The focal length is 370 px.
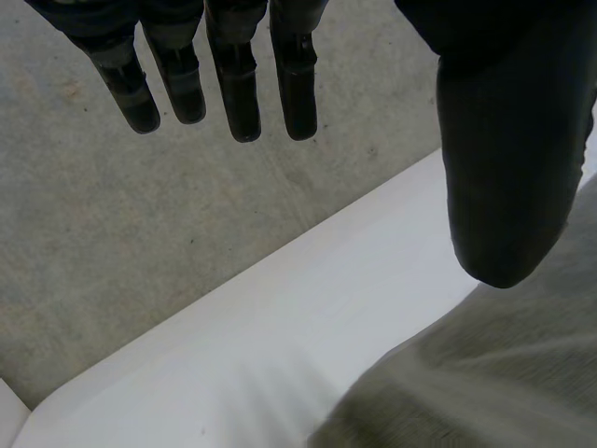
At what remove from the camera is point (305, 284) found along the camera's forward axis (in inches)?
20.66

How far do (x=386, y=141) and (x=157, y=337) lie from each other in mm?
604

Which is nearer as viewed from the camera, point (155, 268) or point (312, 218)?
point (155, 268)

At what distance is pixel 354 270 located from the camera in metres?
0.49

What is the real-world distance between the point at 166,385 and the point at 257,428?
18.8 cm

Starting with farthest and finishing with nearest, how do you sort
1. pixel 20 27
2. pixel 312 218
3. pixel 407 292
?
pixel 312 218, pixel 20 27, pixel 407 292

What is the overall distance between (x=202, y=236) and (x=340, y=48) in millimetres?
471

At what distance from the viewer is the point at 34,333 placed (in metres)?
0.59

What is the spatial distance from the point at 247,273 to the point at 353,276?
10.49 inches

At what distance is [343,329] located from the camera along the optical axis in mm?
379

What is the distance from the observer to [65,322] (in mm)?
607

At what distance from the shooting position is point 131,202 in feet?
2.06

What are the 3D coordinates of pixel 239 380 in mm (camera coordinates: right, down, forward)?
(-63, 159, 379)

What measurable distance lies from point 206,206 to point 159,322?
22.7 cm

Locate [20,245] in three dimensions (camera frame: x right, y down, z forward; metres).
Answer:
(-0.442, 0.028, 0.574)

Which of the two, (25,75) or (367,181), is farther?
(367,181)

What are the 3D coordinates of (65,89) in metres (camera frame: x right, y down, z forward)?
(-0.372, -0.220, 0.577)

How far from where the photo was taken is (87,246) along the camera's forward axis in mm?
609

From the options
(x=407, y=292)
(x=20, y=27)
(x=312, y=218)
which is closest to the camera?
(x=407, y=292)

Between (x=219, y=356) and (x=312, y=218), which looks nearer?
(x=219, y=356)

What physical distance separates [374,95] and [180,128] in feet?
1.35

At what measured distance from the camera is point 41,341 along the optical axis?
597mm

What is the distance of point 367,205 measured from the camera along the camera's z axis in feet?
2.35
